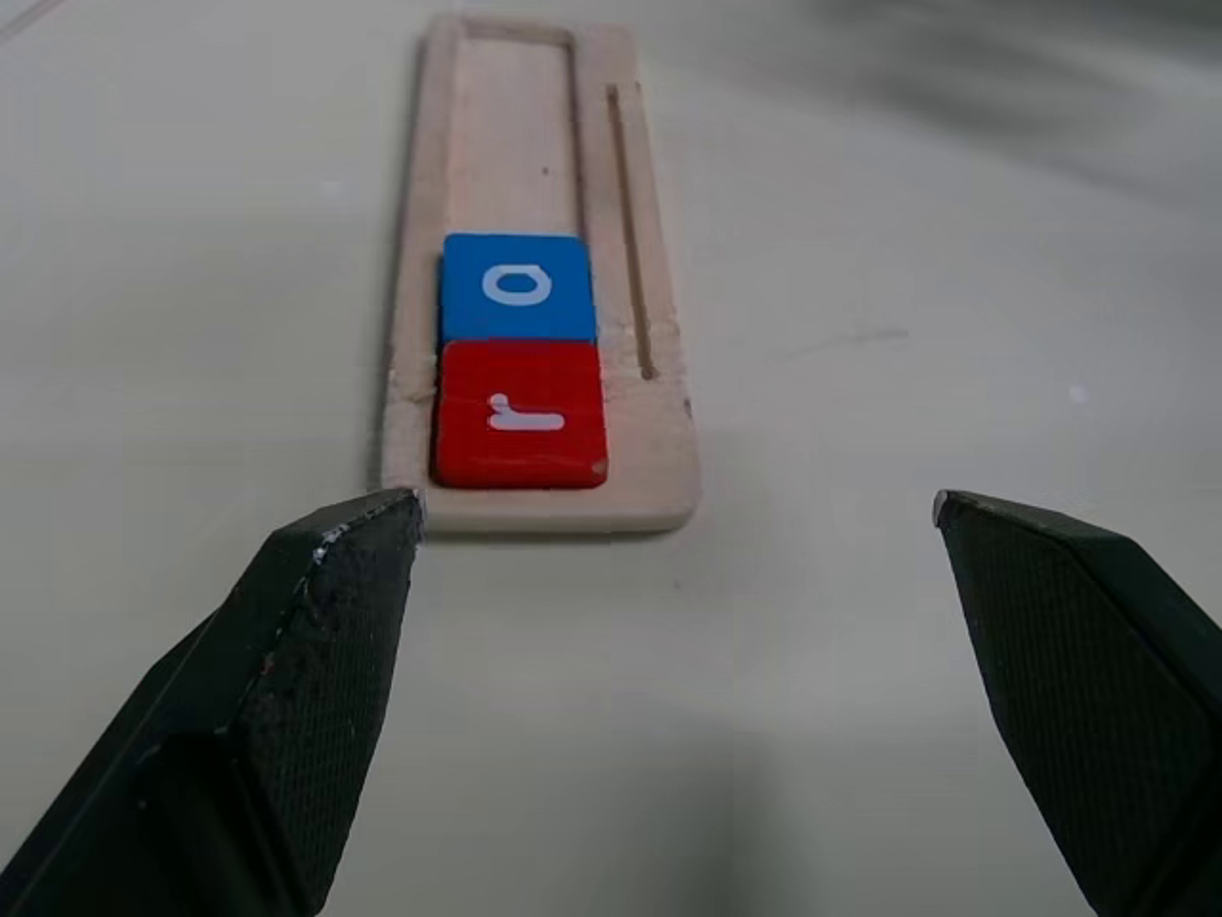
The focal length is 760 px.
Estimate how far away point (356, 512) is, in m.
0.084
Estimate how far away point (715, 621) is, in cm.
13.8
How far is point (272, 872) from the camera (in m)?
0.062
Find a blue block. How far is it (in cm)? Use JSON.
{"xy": [510, 287], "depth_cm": 16.3}
